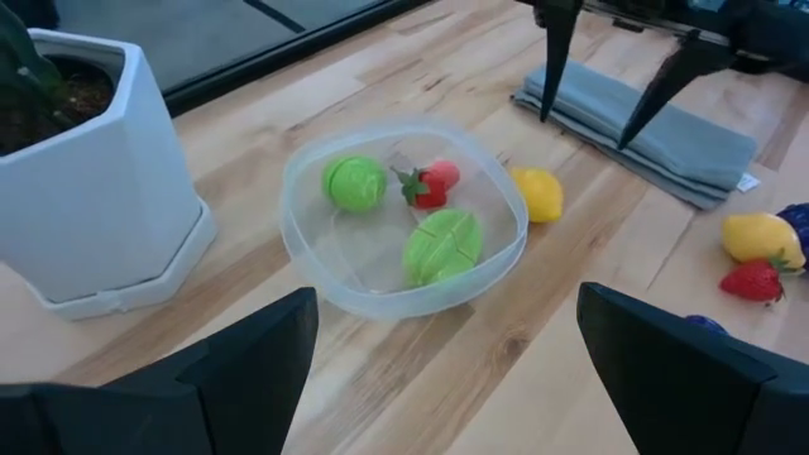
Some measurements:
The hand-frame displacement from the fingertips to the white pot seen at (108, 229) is 18.9cm to the left, 2.5cm down and 12.9cm forward.
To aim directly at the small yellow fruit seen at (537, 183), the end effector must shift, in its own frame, down.
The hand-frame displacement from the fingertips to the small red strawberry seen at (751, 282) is 25.3cm to the right, 8.7cm down and 18.3cm forward.
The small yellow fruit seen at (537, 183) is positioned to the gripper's right.
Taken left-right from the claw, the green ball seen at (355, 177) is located 5.3cm to the left.
